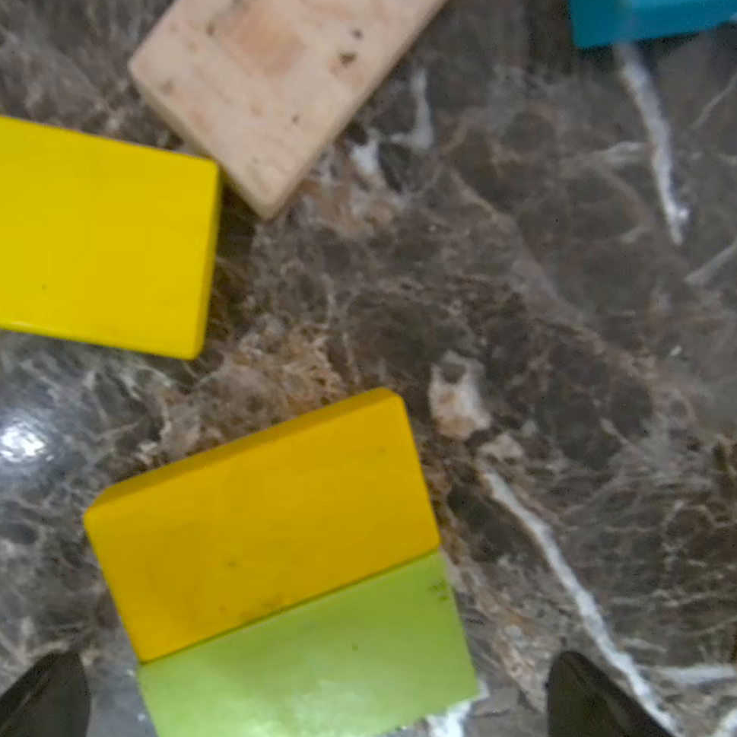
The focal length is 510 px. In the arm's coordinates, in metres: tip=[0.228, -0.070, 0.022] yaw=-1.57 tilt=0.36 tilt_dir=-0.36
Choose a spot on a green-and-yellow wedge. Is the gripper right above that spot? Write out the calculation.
Green-and-yellow wedge: at (280, 606)
Spot straight below the gripper: (309, 674)
Offset right in the image ~ -0.005 m
Offset up in the image ~ 0.013 m
Image right, in the arm's axes = (cos(yaw), sin(yaw)) = (cos(-1.57), sin(-1.57)) = (0.001, -1.000)
Image up, in the arm's axes = (-sin(yaw), cos(yaw)) = (1.000, 0.001)
Move = offset right * image right + offset up * image up = -0.005 * (0.001, -1.000) + 0.013 * (1.000, 0.001) = (0.013, 0.005) m
Goal = tip + move = (0.228, -0.070) + (0.013, 0.005) = (0.241, -0.065) m
Length of the move = sqrt(0.013**2 + 0.005**2) = 0.014 m
Lined up (within 0.02 m)? 0.014 < 0.02, so yes
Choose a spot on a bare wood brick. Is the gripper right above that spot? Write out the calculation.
Bare wood brick: at (290, 46)
Spot straight below the gripper: (309, 674)
Offset right in the image ~ -0.003 m
Offset up in the image ~ 0.102 m
Image right, in the arm's axes = (cos(yaw), sin(yaw)) = (cos(-1.57), sin(-1.57)) = (0.001, -1.000)
Image up, in the arm's axes = (-sin(yaw), cos(yaw)) = (1.000, 0.001)
Move = offset right * image right + offset up * image up = -0.003 * (0.001, -1.000) + 0.102 * (1.000, 0.001) = (0.102, 0.003) m
Goal = tip + move = (0.228, -0.070) + (0.102, 0.003) = (0.330, -0.067) m
Length of the move = sqrt(0.102**2 + 0.003**2) = 0.102 m
Lined up (within 0.02 m)? 0.102 >= 0.02, so no
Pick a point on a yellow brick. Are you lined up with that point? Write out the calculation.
Yellow brick: at (4, 218)
Spot straight below the gripper: (309, 674)
Offset right in the image ~ -0.047 m
Offset up in the image ~ 0.077 m
Image right, in the arm's axes = (cos(yaw), sin(yaw)) = (cos(-1.57), sin(-1.57)) = (0.001, -1.000)
Image up, in the arm's axes = (-sin(yaw), cos(yaw)) = (1.000, 0.001)
Move = offset right * image right + offset up * image up = -0.047 * (0.001, -1.000) + 0.077 * (1.000, 0.001) = (0.077, 0.047) m
Goal = tip + move = (0.228, -0.070) + (0.077, 0.047) = (0.305, -0.023) m
Length of the move = sqrt(0.077**2 + 0.047**2) = 0.090 m
Lined up (within 0.02 m)? 0.090 >= 0.02, so no
